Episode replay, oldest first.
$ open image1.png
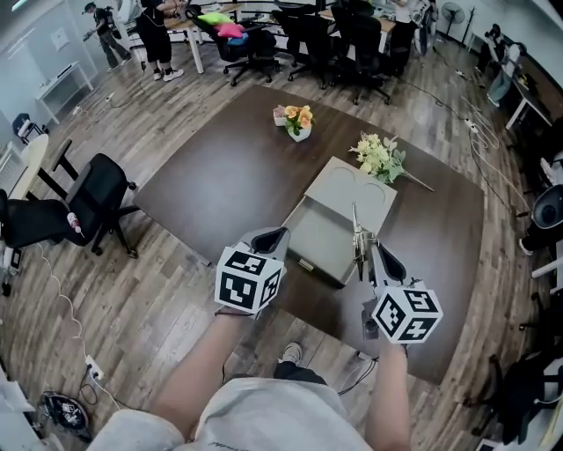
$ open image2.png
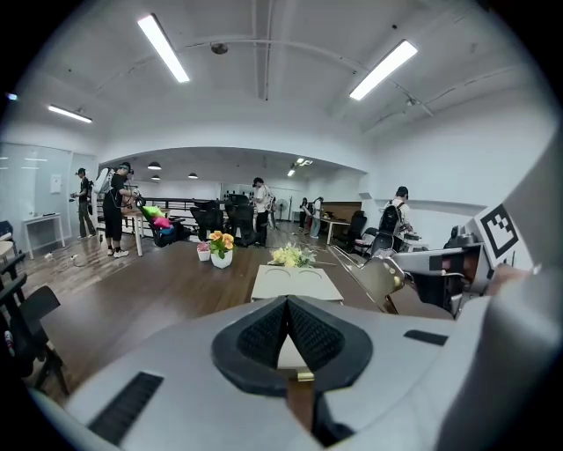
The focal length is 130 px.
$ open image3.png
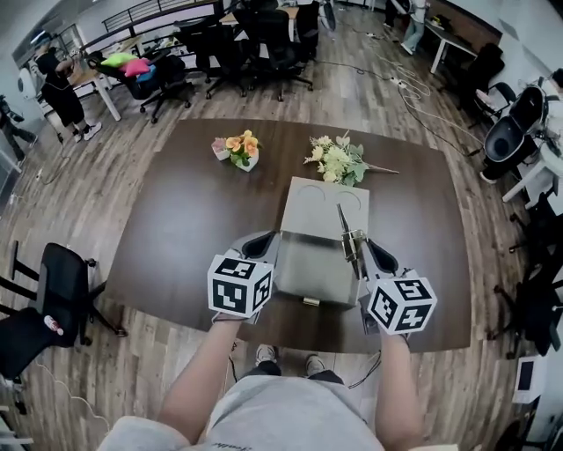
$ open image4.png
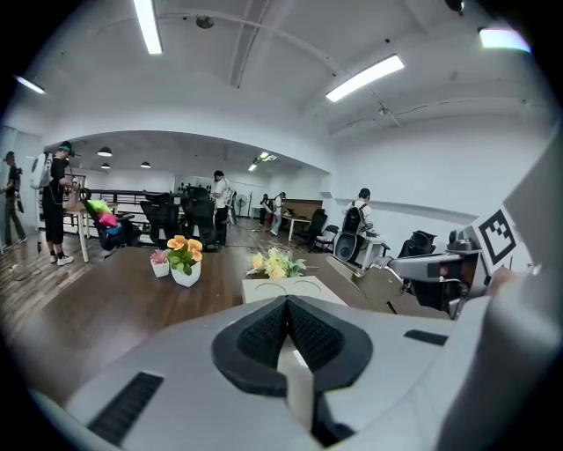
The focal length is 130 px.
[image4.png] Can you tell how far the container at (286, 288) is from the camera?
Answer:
0.34 m.
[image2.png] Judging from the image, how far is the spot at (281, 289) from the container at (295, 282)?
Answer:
0.05 m.
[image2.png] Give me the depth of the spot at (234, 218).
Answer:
1.92 m.
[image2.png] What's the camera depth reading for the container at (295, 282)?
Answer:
0.37 m.
